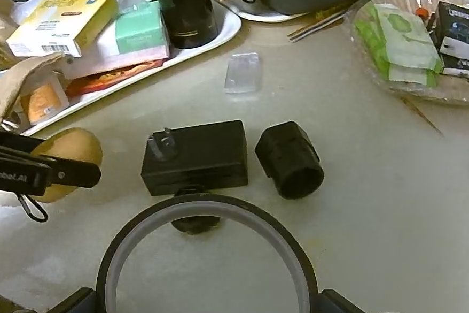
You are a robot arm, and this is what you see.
Query: Starting your eye at the black cylindrical coupling in the image and moving it to the black plug adapter, does your gaze move left or right?
Result: left
Query: Sweeping your gaze from the left side of the picture, which of the black plug adapter or the black cylindrical coupling would you notice earlier?
Result: the black plug adapter
